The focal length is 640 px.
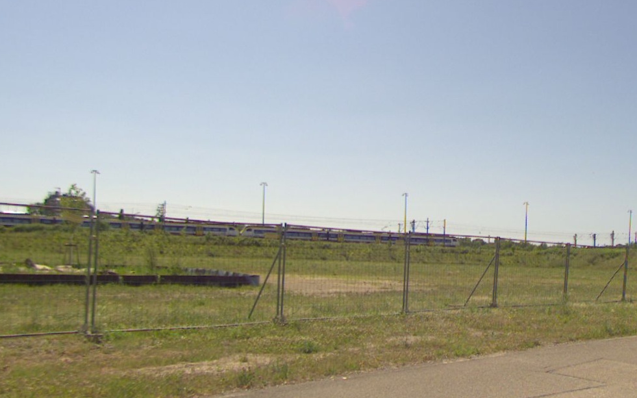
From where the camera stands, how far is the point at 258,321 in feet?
42.6

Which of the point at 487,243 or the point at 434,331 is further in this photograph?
the point at 487,243

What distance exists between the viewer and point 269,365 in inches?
310

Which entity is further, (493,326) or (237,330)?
(493,326)

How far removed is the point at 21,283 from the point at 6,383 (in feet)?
67.0

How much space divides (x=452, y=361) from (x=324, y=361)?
1.76 meters

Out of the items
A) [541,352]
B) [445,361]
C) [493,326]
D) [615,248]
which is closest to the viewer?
[445,361]

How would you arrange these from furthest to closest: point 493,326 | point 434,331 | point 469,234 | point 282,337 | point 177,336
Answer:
point 469,234, point 493,326, point 434,331, point 177,336, point 282,337

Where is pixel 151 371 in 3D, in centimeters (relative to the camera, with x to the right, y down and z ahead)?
(-184, 186, 742)

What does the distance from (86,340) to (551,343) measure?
725 centimetres

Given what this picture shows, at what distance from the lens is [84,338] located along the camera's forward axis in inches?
405

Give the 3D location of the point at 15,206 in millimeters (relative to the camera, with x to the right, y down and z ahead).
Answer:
(-4209, 137, 9919)

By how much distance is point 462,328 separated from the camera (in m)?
11.8

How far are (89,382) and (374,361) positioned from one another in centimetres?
325

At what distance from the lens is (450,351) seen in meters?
8.98

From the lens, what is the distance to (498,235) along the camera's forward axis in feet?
55.4

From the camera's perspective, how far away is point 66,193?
43.9 m

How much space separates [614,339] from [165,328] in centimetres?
795

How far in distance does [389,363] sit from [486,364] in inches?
50.5

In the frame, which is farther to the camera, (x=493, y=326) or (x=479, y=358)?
(x=493, y=326)

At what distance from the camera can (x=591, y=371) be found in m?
7.65

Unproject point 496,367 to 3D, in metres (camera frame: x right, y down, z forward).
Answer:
(2.25, 2.06, 7.83)

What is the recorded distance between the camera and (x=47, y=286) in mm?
25898
